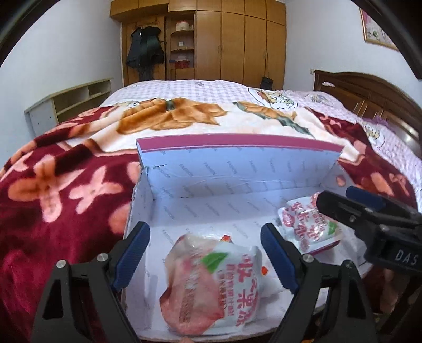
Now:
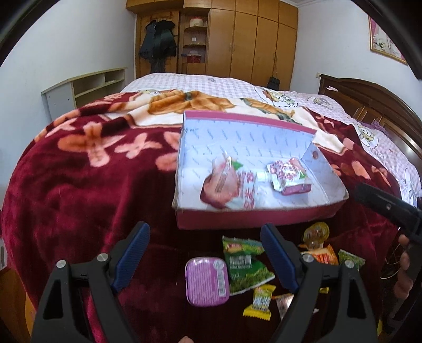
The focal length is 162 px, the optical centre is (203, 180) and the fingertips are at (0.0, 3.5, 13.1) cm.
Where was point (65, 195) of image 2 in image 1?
[15, 268]
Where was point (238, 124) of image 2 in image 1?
[230, 150]
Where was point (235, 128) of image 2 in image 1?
[227, 157]
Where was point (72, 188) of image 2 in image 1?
[22, 256]
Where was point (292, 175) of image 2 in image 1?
[318, 229]
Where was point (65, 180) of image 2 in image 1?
[16, 243]
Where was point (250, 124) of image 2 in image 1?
[251, 148]
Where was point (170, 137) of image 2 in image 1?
[136, 171]
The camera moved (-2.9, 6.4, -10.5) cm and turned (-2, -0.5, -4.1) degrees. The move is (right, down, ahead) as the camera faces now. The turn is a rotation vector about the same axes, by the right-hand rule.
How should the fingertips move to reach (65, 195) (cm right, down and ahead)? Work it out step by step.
Match in image 1: (15, 268)
Lens distortion: too large to triangulate
Estimated depth ≈ 17.3 cm
Right of the camera ≈ -20.6 cm
Down from the camera ≈ 2.3 cm
Offset = (right, down, depth) − fingertips = (-20.6, 2.3, 17.3) − (0.0, 3.5, 13.1) = (-20.6, -1.2, 4.2) cm
If I closed now, would that point be between the fingertips? no
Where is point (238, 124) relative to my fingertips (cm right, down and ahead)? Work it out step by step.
Match in image 1: (230, 150)
Lens distortion: too large to triangulate
Estimated depth ≈ 26.9 cm
Right of the camera ≈ 6.0 cm
Down from the camera ≈ -9.9 cm
Offset = (right, down, depth) − fingertips = (6.0, -9.9, 26.9) − (0.0, 3.5, 13.1) = (6.0, -13.4, 13.8) cm
If I closed now, would that point be between the fingertips? no
